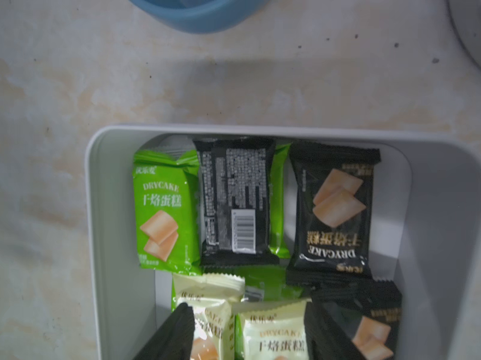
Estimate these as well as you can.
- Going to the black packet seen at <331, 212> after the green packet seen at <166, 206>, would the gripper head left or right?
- Right
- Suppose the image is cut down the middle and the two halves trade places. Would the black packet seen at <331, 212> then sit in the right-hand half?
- No
